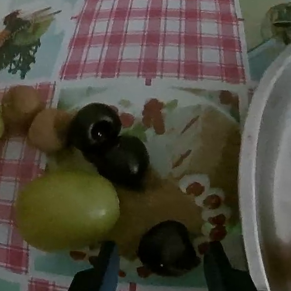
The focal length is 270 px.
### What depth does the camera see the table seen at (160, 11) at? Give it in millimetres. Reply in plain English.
The table seen at (160, 11) sits 169 millimetres from the camera.

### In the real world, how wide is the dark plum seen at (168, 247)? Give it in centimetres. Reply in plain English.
A gripper closing on the dark plum seen at (168, 247) needs an opening of about 2.6 centimetres.

